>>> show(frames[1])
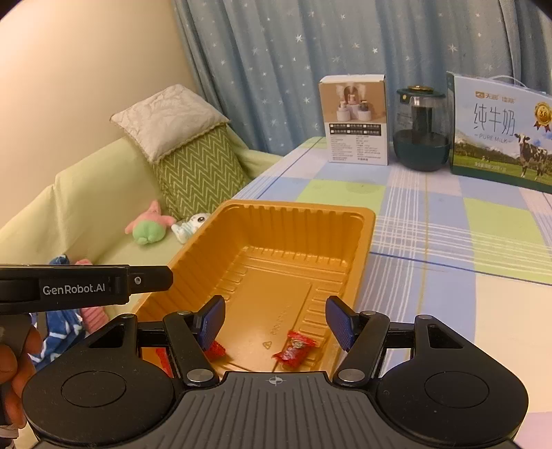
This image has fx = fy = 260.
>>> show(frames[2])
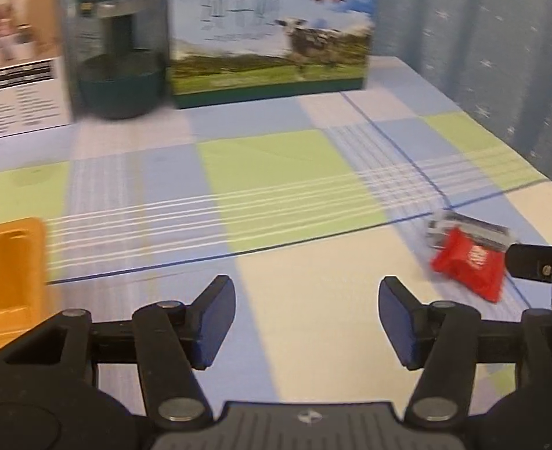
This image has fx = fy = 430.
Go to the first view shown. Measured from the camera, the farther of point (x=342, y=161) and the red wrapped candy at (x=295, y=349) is point (x=342, y=161).
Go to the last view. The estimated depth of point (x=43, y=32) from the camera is 425 millimeters.
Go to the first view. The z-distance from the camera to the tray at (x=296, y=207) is 323 millimeters.
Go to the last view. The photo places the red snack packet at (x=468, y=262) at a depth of 326 millimeters.
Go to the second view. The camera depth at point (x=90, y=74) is 482 millimeters.
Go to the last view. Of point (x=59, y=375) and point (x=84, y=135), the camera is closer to point (x=59, y=375).
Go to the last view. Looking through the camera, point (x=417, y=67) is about 780 millimeters away.
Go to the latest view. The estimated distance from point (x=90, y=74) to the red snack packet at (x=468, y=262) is 471 millimeters.
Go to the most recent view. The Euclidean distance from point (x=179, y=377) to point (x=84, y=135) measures 487 millimeters.
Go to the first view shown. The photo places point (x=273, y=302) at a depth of 298 millimeters.
